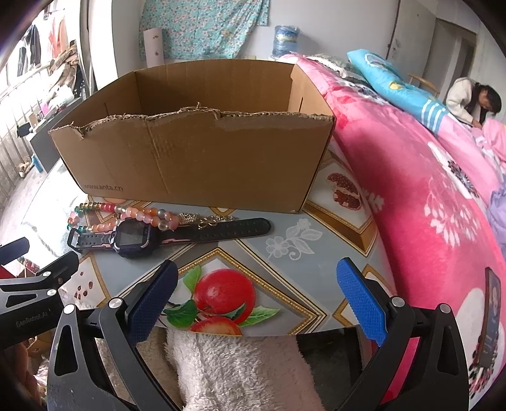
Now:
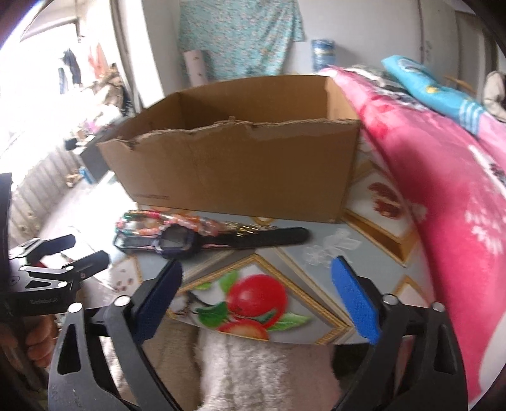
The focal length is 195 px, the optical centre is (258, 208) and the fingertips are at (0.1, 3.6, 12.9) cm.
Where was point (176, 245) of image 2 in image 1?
[135, 242]
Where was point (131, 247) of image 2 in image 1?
[87, 246]
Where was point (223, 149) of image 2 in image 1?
[186, 137]
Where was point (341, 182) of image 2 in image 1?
[308, 176]
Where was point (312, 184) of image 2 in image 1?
[277, 176]
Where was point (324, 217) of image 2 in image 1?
[287, 208]
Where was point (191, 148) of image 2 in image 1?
[151, 135]
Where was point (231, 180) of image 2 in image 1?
[191, 170]
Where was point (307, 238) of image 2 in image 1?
[269, 230]
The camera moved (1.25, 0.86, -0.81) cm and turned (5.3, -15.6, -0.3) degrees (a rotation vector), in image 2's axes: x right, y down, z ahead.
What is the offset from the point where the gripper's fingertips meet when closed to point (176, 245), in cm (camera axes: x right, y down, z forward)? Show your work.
In image 1: (135, 242)
Lens distortion: too large to triangulate
Depth ≈ 18.1 cm
Right of the camera ≈ -8.3 cm
Down from the camera ≈ 3.7 cm
Offset = (right, down, depth) − fingertips = (-8.3, 3.7, 18.1) − (0.1, 3.6, 12.9) = (-8.4, 0.1, 5.2) cm
Between the fingers? no
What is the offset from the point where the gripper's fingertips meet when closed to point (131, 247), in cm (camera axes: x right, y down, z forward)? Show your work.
In image 1: (87, 246)
Lens distortion: too large to triangulate
Depth ≈ 19.2 cm
Right of the camera ≈ -15.1 cm
Down from the camera ≈ 4.7 cm
Offset = (right, down, depth) − fingertips = (-15.1, 4.7, 19.2) − (0.1, 3.6, 12.9) = (-15.2, 1.1, 6.3) cm
Between the fingers? no
